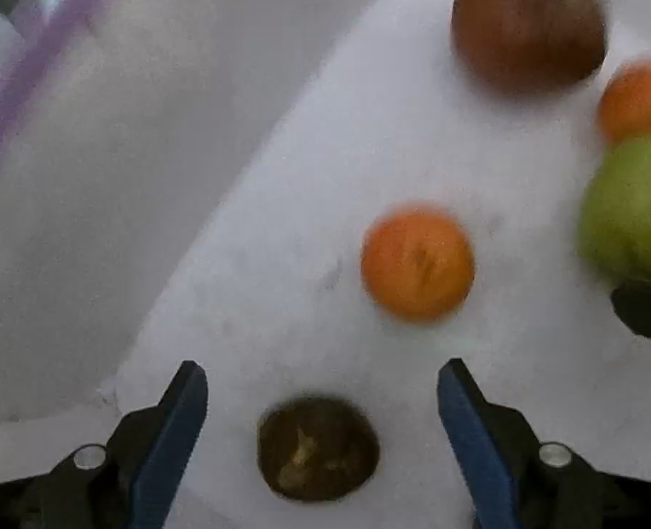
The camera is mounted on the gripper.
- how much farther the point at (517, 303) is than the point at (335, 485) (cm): 2.8
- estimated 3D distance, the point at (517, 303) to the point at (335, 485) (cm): 10.4
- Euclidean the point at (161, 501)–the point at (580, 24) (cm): 20.6
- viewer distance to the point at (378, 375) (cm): 17.5
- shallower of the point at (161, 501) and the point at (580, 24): point at (161, 501)
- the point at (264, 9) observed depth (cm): 12.4
